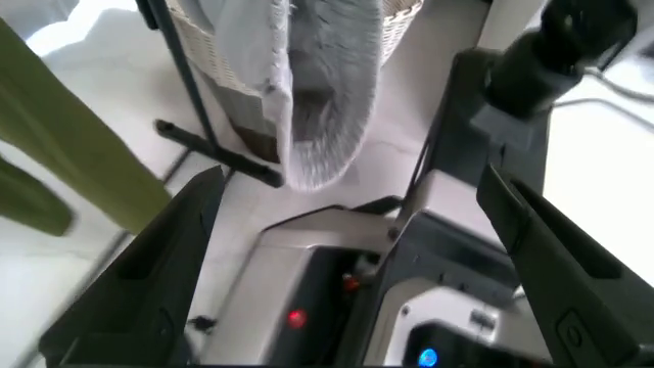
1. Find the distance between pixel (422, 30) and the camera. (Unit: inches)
48.9 in
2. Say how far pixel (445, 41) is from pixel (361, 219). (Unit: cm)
92.0 cm
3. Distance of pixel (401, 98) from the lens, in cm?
110.4 cm
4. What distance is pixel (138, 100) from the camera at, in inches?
40.6 in
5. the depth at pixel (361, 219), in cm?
66.0 cm
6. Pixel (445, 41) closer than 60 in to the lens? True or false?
True
